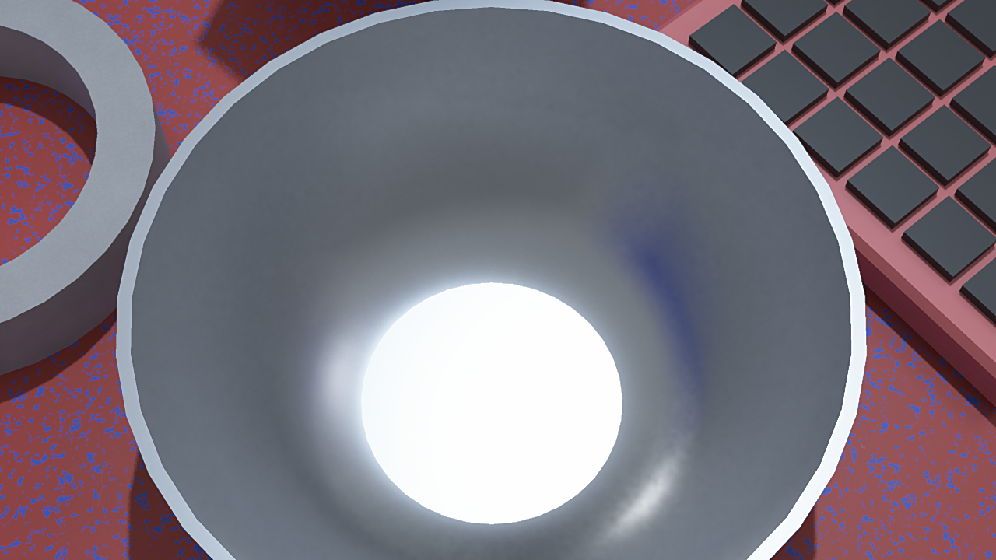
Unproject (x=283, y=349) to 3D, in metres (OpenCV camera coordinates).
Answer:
(-0.051, 0.016, 0.365)

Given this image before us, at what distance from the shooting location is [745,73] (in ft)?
1.312

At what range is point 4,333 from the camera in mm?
360

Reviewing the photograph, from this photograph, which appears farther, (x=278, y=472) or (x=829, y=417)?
(x=278, y=472)

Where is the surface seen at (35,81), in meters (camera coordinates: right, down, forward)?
(-0.124, -0.053, 0.414)

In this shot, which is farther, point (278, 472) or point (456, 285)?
point (456, 285)

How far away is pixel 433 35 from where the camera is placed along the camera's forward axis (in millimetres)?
360

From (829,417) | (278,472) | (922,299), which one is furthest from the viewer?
(922,299)

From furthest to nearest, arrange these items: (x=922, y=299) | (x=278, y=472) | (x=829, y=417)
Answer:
(x=922, y=299), (x=278, y=472), (x=829, y=417)

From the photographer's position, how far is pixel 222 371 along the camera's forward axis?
0.349m

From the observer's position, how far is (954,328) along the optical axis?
36.7 cm

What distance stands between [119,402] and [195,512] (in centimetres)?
7.9

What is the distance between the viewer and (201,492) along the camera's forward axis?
0.316m

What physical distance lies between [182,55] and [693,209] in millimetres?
149

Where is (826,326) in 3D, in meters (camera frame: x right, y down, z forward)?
(0.070, 0.010, 0.330)

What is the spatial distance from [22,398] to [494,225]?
0.400ft

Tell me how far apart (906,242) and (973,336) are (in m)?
0.028

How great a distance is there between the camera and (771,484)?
1.065 feet

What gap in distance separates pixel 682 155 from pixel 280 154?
0.094 metres

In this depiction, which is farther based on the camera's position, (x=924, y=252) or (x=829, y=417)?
(x=924, y=252)

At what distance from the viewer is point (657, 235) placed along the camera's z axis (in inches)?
14.71

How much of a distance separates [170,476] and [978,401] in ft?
0.634

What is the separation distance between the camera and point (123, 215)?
1.208ft
